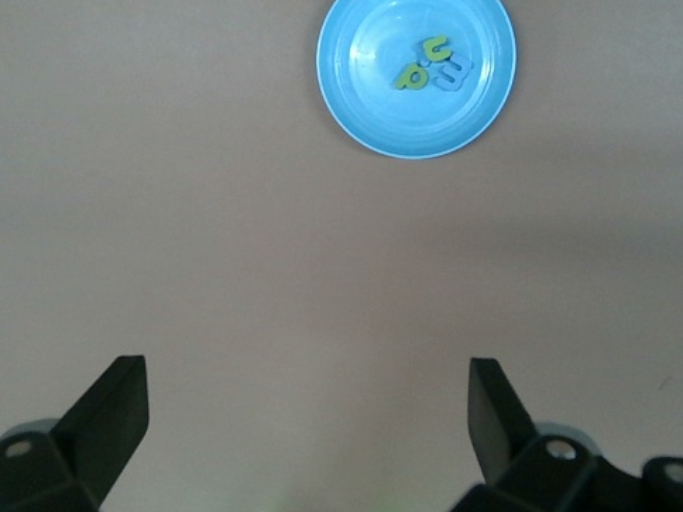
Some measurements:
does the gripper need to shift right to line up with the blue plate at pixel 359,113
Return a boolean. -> True
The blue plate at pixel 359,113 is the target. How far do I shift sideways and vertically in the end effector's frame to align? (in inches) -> To line the gripper up with the blue plate at pixel 359,113 in its own frame, it should move 1.1 inches right and 3.9 inches up.
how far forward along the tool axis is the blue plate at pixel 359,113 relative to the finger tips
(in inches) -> For the fingertips to be even with the blue plate at pixel 359,113, the arm must advance 16.7 inches.
